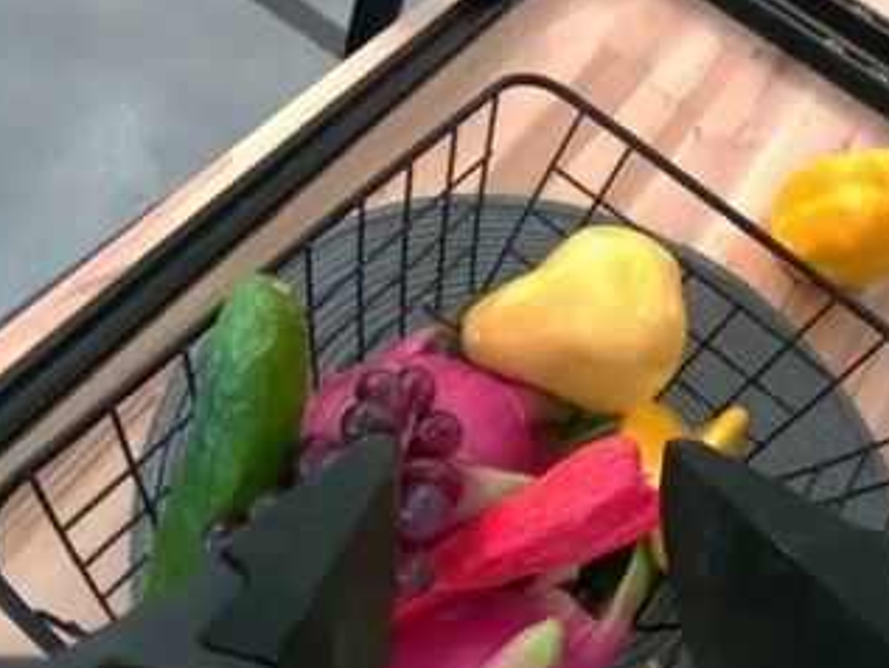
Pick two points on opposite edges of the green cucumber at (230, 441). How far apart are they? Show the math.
Real size ≈ 3.6 cm
Edge pixels: (186, 430), (292, 458)
Size in the image = √((292 − 186)² + (458 − 430)²) = 110 px
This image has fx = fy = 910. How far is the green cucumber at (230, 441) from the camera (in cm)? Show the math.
Distance = focal length × real size ÷ size in the image = 910 × 3.6 ÷ 110 = 29.8 cm
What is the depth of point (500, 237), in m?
0.495
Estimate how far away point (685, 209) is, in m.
0.543
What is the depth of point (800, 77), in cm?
63.7
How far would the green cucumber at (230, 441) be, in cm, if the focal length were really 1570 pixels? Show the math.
Distance = focal length × real size ÷ size in the image = 1570 × 3.6 ÷ 110 = 51.4 cm
